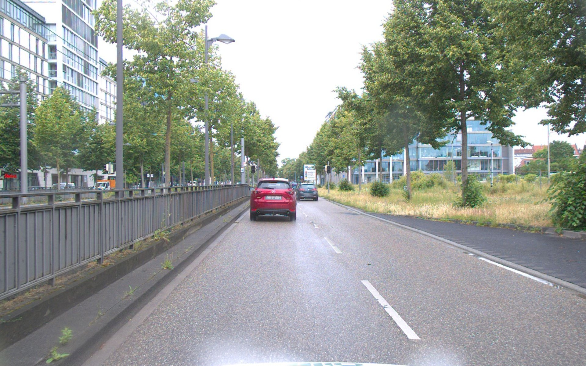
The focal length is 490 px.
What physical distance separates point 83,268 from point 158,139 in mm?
48685

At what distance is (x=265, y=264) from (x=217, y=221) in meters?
8.47

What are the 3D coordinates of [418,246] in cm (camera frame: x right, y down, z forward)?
(292, 154, 1192)

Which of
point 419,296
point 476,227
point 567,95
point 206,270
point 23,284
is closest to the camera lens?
point 23,284

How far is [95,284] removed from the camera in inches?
231

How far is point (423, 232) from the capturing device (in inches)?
588

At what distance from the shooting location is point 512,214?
15660 mm

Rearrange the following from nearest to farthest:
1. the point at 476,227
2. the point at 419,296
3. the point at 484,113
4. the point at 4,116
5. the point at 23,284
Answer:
the point at 23,284
the point at 419,296
the point at 476,227
the point at 484,113
the point at 4,116

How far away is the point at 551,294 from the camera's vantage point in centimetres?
690

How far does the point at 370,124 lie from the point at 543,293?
29.9 meters

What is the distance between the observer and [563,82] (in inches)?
509

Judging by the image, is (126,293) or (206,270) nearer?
(126,293)

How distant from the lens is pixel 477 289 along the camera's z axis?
717 centimetres

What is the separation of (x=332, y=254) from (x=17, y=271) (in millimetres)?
6927

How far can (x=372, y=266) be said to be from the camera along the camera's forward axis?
9066 mm

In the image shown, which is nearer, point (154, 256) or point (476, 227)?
point (154, 256)

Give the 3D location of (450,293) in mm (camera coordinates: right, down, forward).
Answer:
(2166, 1537, 6977)

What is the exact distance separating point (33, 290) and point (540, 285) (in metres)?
6.86

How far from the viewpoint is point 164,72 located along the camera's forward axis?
1199cm

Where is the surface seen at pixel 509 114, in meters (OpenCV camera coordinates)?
(9.48, -2.78, 22.05)

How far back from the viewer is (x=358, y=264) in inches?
364

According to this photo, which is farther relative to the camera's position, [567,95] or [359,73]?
[359,73]

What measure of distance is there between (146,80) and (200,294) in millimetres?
6366
